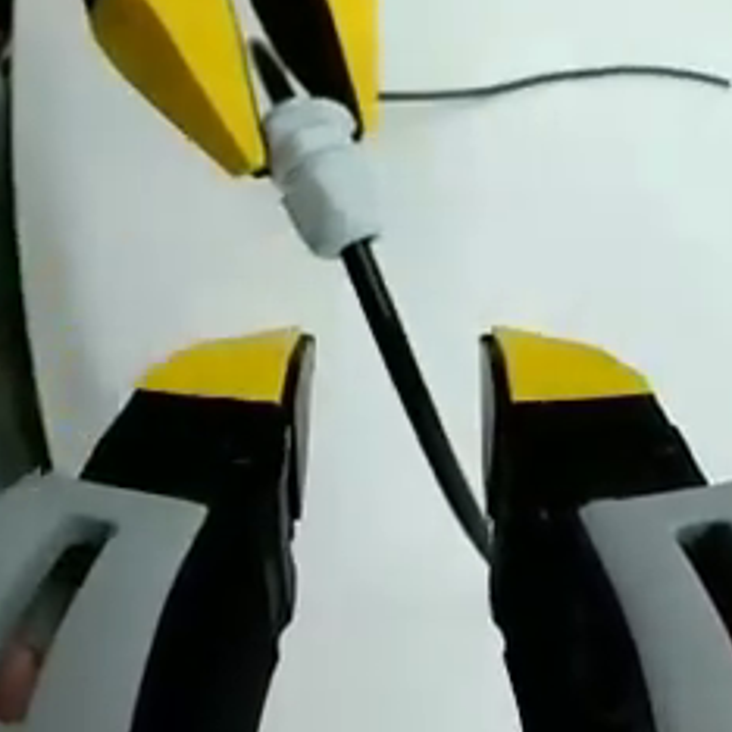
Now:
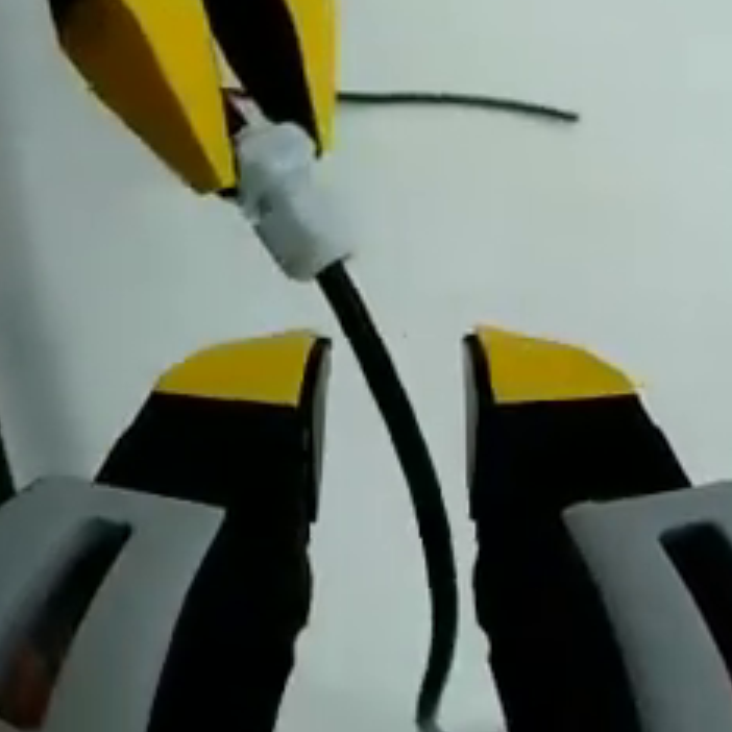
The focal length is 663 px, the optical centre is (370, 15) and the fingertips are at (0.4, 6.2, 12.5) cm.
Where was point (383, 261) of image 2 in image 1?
[427, 256]
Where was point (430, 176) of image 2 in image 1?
[475, 173]
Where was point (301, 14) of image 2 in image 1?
out of view
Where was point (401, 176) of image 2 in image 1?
[448, 171]
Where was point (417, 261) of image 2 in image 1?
[461, 256]
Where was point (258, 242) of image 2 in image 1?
[287, 219]
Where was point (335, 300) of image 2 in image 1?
[359, 285]
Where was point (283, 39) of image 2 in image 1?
[316, 18]
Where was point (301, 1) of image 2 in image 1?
out of view
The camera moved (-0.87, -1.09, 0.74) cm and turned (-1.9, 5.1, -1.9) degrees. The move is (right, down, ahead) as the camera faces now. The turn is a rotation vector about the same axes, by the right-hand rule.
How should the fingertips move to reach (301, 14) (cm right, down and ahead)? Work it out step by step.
Same point in image 1: out of view, so can't triangulate
Estimated depth ≈ 14.4 cm
Right of the camera = (x - centre x) · depth / focal length = (301 - 370) · 14.4 / 663 = -1.5 cm
Down from the camera = (y - centre y) · depth / focal length = (14 - 15) · 14.4 / 663 = 0.0 cm
From the fingertips = (right, down, depth) - fingertips = (-1.5, 0.0, 14.4) - (0.4, 6.2, 12.5) = (-1.9, -6.2, 1.9) cm
Between the fingers? no
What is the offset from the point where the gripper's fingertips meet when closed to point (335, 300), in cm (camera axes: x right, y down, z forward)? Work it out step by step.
Same point in image 1: (359, 285)
Lens distortion: too large to triangulate
Estimated depth ≈ 11.8 cm
Right of the camera ≈ -0.7 cm
Down from the camera ≈ 5.4 cm
From the fingertips = (right, down, depth) - fingertips = (-0.7, 5.4, 11.8) - (0.4, 6.2, 12.5) = (-1.1, -0.8, -0.7) cm
Between the fingers? yes
